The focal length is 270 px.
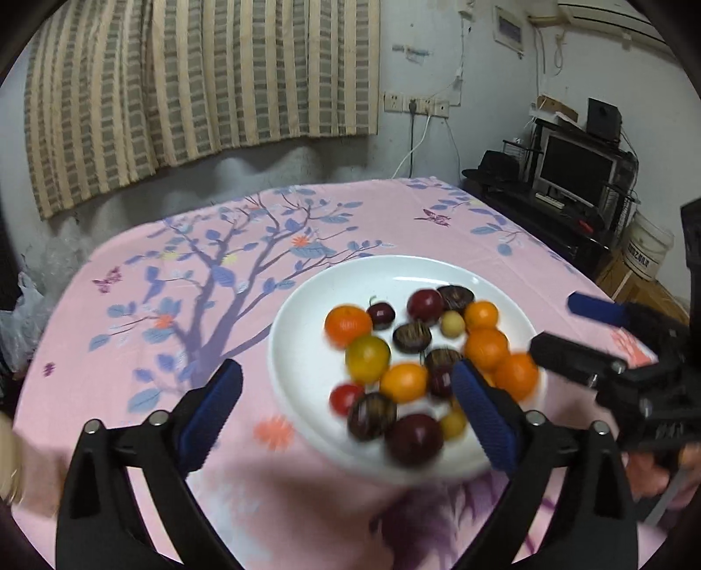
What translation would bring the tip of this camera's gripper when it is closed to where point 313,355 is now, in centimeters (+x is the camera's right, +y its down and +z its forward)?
(-3.0, 2.6, 11.0)

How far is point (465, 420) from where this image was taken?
0.167 metres

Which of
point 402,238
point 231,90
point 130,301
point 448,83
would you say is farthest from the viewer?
point 448,83

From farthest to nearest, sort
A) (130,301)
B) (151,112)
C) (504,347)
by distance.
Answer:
1. (151,112)
2. (130,301)
3. (504,347)

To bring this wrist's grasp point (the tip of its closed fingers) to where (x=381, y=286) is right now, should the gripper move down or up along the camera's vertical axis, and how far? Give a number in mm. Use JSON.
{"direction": "up", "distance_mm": 38}

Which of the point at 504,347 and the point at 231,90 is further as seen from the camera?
the point at 231,90

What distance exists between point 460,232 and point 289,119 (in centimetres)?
73.3

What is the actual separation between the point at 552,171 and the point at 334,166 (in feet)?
3.811

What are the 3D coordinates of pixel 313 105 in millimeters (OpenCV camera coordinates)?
(-104, -579, 704)

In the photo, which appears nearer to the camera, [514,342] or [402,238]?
[514,342]

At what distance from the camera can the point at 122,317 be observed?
27.0 centimetres

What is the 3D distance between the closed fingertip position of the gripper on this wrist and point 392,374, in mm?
77

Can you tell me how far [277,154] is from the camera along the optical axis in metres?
0.894

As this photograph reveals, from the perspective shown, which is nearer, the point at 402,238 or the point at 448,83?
the point at 402,238

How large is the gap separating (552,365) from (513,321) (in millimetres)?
172

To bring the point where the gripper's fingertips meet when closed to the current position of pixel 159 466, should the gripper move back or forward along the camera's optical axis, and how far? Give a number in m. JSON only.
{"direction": "back", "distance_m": 0.086}

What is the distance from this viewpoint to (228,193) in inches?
35.53

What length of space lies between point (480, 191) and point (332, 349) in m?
1.218

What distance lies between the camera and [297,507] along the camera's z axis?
5.47 inches

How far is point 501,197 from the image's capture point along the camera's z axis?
104.0 centimetres

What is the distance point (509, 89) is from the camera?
37.15 inches

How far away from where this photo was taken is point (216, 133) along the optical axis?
0.724m

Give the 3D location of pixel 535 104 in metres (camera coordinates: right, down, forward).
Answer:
(0.949, -0.924, 0.857)

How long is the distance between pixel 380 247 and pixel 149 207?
925 millimetres

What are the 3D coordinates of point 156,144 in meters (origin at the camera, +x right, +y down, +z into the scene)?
(-0.607, -0.458, 0.608)

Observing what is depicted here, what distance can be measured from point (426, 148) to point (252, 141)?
0.755 meters

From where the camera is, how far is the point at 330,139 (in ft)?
3.048
